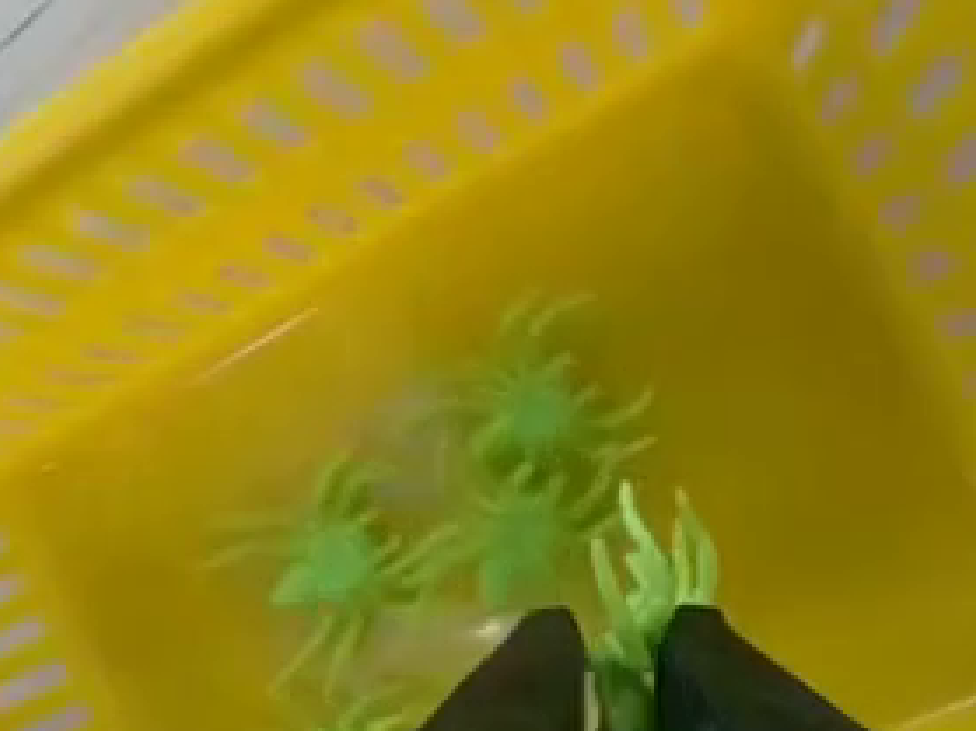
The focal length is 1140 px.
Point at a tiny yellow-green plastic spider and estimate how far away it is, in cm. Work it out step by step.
Position in the image: (533, 414)
Edges: (547, 302), (547, 470)
Span in pixels = 470 − 302 = 168 px
Real span ≈ 2.2 cm
Distance = focal length × real span / span in pixels = 1140 × 2.2 / 168 = 14.9 cm
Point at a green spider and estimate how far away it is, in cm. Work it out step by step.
Position in the image: (355, 571)
Edges: (272, 515), (376, 623)
Span in pixels = √((376 − 272)² + (623 − 515)²) = 150 px
Real span ≈ 2.1 cm
Distance = focal length × real span / span in pixels = 1140 × 2.1 / 150 = 16.0 cm
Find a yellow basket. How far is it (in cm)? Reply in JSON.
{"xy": [659, 71], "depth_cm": 13.7}
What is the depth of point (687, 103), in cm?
13.9
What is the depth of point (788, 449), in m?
0.14
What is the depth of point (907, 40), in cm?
9.8
